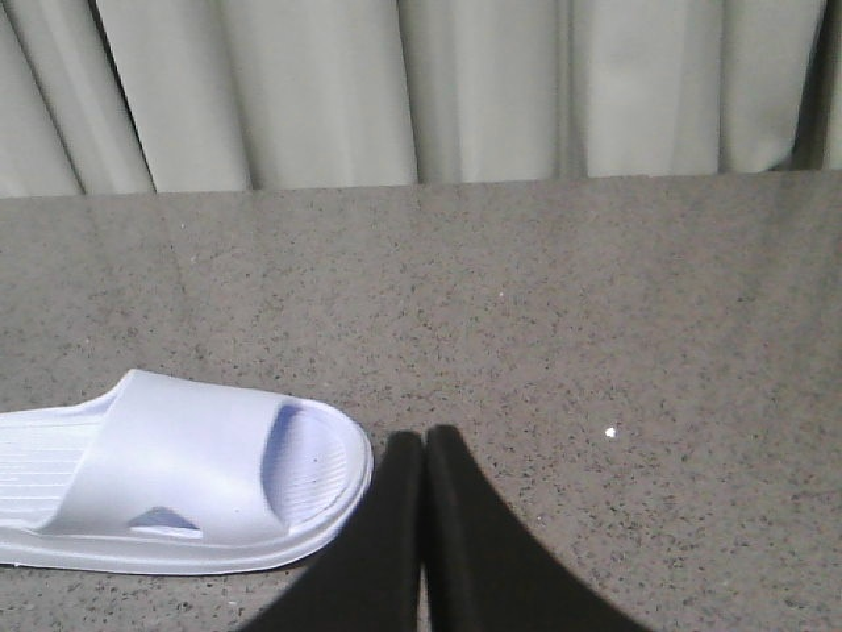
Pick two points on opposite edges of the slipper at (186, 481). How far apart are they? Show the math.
Actual size ≈ 9.2 cm
Edges: (186, 381), (186, 573)
Size in the image = 573 - 381 = 192 px
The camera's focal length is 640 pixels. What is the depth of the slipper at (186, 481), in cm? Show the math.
Distance = focal length * actual size / size in the image = 640 * 9.2 / 192 = 30.7 cm
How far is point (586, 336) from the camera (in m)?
0.424
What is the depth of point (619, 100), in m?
0.591
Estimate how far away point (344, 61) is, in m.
0.572
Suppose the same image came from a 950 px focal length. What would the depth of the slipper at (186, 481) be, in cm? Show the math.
Distance = focal length * actual size / size in the image = 950 * 9.2 / 192 = 45.5 cm
